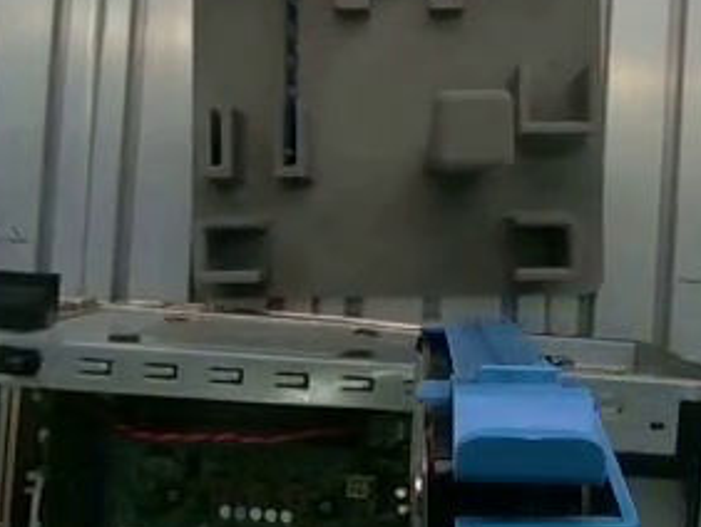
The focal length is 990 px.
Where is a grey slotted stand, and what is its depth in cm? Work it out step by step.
Position in the image: (401, 23)
Endpoints: (198, 86), (603, 82)
Size in pixels = √((603 - 198)² + (86 - 82)²) = 405 px
Actual size ≈ 20.4 cm
Depth = focal length · actual size / size in pixels = 990 · 20.4 / 405 = 49.9 cm
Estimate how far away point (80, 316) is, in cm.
40.4
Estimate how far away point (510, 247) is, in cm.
49.3
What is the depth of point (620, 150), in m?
0.51
